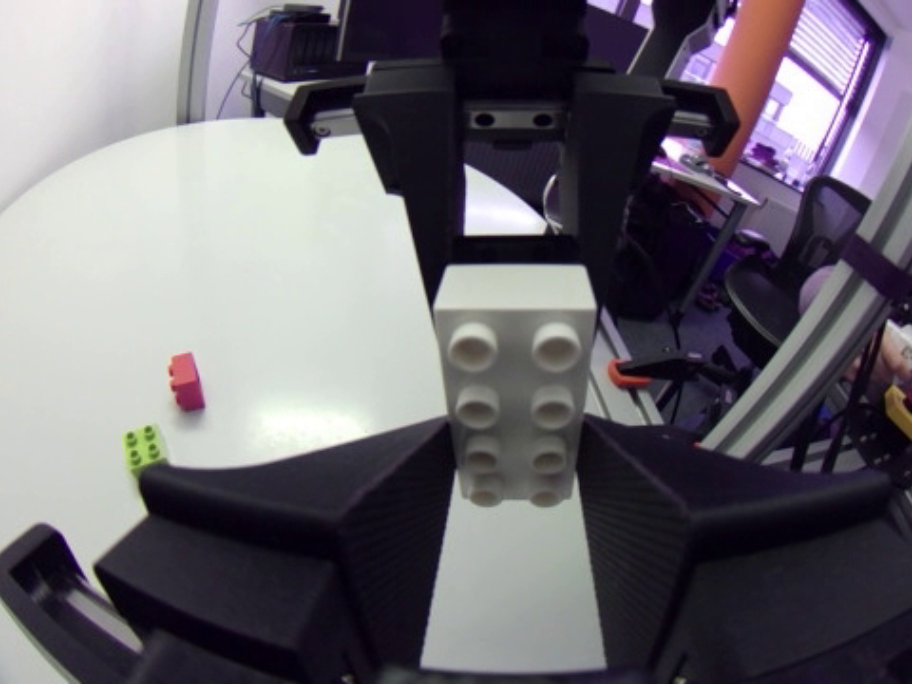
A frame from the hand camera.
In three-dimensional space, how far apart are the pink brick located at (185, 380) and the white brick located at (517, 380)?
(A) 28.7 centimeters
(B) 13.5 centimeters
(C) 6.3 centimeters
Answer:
A
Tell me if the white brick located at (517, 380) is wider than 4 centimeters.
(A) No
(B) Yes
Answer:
A
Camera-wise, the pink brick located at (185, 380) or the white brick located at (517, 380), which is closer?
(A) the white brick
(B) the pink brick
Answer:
A
